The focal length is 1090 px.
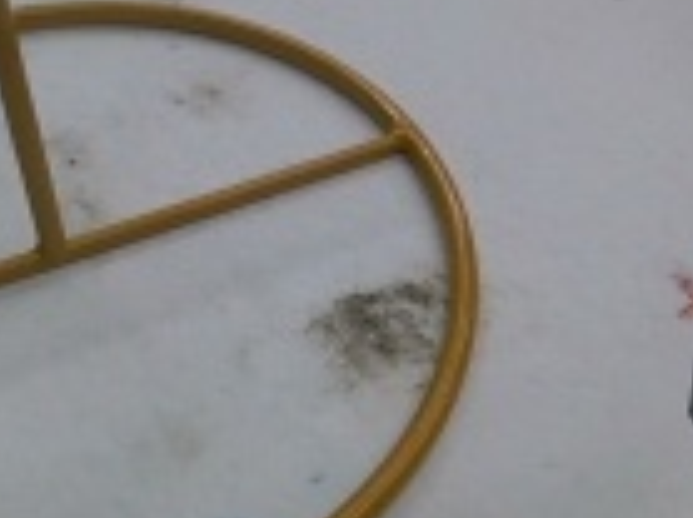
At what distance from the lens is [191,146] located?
0.236 metres

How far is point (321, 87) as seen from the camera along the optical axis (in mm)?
251

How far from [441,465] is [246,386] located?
36 mm

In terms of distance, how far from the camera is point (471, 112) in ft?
0.811

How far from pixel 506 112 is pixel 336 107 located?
0.124 ft

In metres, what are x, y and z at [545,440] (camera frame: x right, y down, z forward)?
(0.032, 0.030, 0.188)

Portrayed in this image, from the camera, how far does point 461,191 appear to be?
22.9 cm

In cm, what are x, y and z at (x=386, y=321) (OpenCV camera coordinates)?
(0.7, 1.1, 20.4)

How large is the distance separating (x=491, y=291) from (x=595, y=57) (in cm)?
8.1

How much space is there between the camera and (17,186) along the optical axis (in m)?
0.226

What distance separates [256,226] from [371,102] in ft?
0.143

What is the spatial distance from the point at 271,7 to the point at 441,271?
98mm

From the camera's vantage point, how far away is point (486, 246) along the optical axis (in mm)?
218

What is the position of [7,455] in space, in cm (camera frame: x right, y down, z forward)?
(-5.8, 3.3, 18.0)

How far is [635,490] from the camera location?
182 millimetres

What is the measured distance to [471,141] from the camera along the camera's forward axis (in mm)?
240

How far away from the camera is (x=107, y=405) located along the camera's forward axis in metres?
0.188
